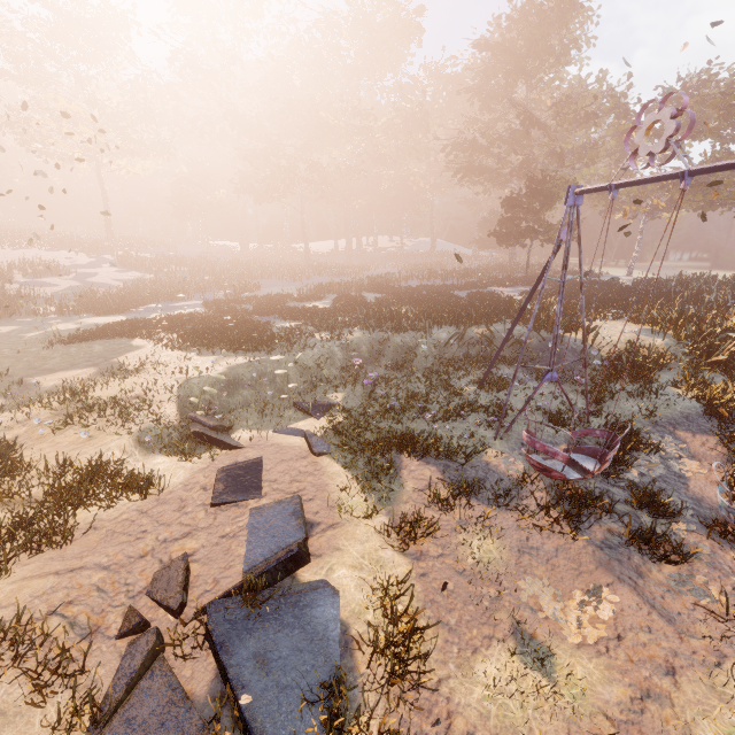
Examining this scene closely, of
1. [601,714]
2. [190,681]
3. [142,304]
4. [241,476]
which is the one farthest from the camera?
[142,304]

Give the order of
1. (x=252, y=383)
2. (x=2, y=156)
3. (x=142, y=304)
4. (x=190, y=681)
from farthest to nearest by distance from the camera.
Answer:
(x=2, y=156) → (x=142, y=304) → (x=252, y=383) → (x=190, y=681)

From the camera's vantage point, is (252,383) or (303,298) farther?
(303,298)

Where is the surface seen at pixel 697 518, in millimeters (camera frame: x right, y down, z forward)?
(6531, 2987, 7270)

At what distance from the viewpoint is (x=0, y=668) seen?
459 centimetres

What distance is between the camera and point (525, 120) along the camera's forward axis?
113ft

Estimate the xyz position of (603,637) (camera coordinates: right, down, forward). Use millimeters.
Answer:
(3296, 3777, 5133)

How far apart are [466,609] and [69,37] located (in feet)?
200

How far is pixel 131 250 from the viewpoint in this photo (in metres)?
44.4

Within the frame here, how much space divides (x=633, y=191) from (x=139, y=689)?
179ft

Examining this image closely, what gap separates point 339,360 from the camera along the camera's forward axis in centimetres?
1611

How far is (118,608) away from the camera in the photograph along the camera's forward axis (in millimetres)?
5652

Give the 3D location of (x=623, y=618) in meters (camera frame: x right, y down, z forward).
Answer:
(3.71, 3.64, 5.33)

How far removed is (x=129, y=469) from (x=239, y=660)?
6484 millimetres

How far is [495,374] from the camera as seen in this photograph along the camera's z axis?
566 inches

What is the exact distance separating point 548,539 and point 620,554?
1.14 metres

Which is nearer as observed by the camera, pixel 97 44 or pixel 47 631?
pixel 47 631

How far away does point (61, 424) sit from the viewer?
35.6 feet

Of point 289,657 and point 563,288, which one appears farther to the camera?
point 563,288

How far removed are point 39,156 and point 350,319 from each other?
166 ft

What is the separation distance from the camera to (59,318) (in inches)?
981

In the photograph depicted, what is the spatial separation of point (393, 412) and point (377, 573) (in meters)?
6.05

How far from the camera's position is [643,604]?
553cm
